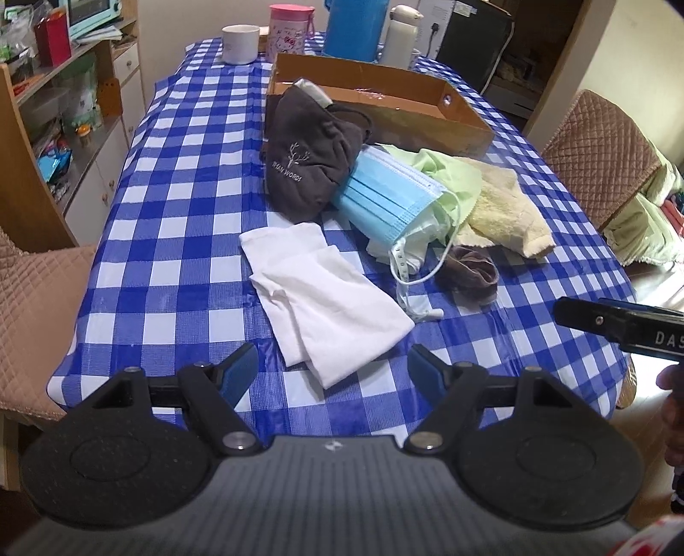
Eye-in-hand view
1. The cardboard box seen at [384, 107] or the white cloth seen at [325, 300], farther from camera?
It would be the cardboard box.
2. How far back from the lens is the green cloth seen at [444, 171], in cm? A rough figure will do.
The camera is 36 centimetres from the green cloth seen at [444, 171].
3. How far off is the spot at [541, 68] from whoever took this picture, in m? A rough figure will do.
Roughly 2.79 metres.
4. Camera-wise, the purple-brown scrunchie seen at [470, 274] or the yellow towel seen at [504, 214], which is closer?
Going with the purple-brown scrunchie.
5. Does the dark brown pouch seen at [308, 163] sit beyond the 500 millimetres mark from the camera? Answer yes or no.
No.
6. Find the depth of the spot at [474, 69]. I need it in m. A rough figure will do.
Somewhere near 1.02 metres.
